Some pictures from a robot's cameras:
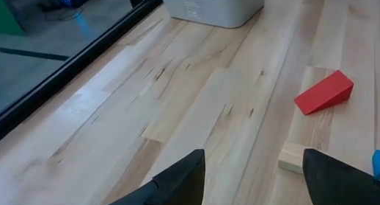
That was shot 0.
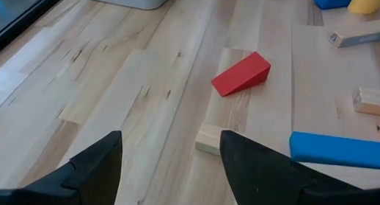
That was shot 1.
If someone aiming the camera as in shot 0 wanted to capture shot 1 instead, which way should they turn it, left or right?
right
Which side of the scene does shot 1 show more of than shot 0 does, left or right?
right
